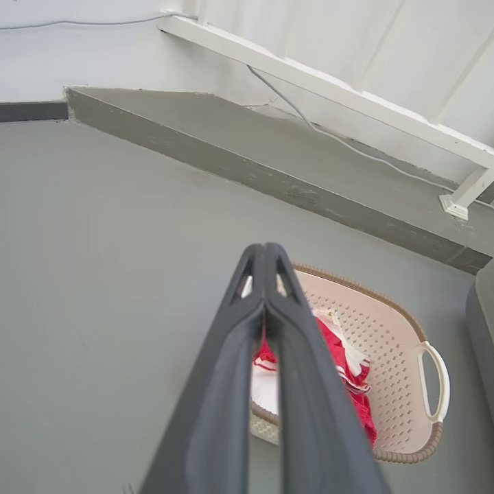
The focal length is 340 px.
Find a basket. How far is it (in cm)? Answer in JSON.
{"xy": [381, 330], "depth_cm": 53.8}
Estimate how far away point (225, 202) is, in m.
0.76
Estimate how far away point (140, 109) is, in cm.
77.1
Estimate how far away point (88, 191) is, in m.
0.66
